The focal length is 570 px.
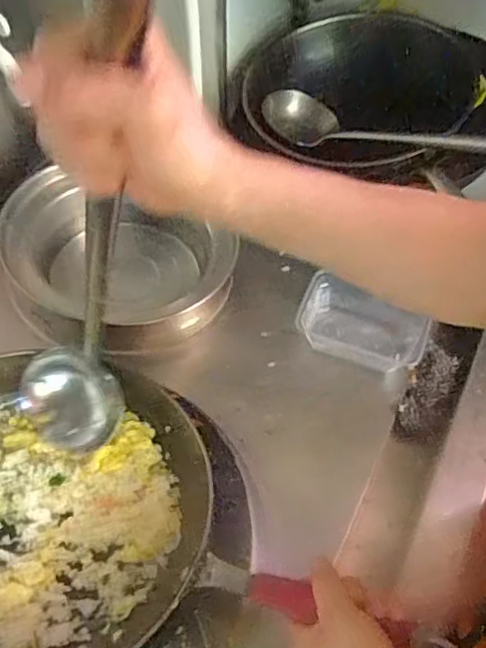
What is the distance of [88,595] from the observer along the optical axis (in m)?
0.504

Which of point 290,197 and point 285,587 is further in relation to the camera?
point 285,587

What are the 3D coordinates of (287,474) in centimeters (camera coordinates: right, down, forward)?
(5.7, 19.5, 69.7)

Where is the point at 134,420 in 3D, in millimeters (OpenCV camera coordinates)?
(-112, 106, 591)

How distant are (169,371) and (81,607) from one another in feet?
1.064

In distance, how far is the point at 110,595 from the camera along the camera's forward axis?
50.3cm

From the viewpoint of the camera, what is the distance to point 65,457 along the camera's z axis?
0.577m

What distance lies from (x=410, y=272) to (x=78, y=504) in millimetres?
394

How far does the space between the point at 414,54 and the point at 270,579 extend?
0.816 m

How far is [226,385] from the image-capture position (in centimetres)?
75.2

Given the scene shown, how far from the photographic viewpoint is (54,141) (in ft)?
0.936

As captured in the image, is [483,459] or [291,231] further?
[483,459]

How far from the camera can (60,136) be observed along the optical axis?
28.2cm

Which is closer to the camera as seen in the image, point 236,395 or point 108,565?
point 108,565

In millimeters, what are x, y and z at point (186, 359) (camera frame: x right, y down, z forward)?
(-74, 55, 762)

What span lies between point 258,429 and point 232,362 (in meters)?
0.101

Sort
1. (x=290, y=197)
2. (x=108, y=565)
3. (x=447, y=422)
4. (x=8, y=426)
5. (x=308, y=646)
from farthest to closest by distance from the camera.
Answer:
(x=447, y=422) → (x=8, y=426) → (x=108, y=565) → (x=308, y=646) → (x=290, y=197)

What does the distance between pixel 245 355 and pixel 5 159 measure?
0.443 m

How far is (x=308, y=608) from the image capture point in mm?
404

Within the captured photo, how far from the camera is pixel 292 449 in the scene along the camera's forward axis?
0.710 meters

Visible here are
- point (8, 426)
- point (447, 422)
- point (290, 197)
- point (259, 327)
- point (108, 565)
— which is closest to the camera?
point (290, 197)

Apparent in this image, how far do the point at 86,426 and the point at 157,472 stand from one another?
8.4 centimetres

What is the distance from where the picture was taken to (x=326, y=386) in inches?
29.57
